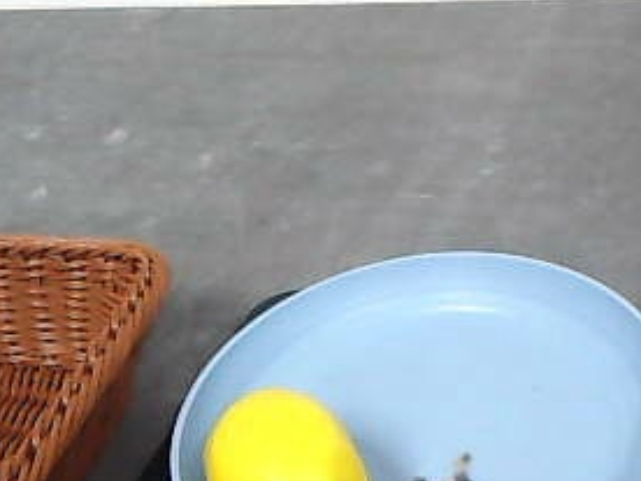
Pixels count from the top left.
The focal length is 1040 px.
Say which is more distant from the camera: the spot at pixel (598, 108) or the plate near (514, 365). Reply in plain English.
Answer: Comparing the plate near (514, 365) and the spot at pixel (598, 108), the more distant object is the spot at pixel (598, 108).
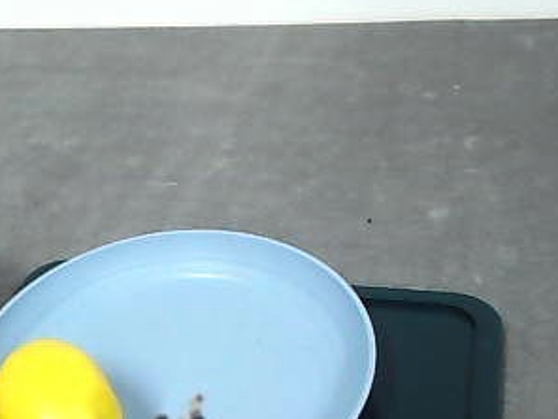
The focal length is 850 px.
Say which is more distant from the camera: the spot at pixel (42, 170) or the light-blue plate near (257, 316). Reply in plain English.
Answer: Comparing the light-blue plate near (257, 316) and the spot at pixel (42, 170), the more distant object is the spot at pixel (42, 170).
